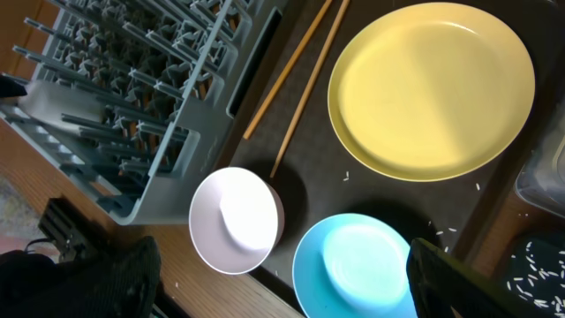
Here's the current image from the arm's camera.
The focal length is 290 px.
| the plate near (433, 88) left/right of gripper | right |
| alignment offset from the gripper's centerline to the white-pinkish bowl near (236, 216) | left: 6 centimetres and down: 15 centimetres |
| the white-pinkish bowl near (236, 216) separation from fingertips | 28 centimetres |
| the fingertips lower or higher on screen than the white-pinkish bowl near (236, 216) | lower |
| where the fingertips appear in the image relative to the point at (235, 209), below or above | below |
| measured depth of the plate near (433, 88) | 30 centimetres |
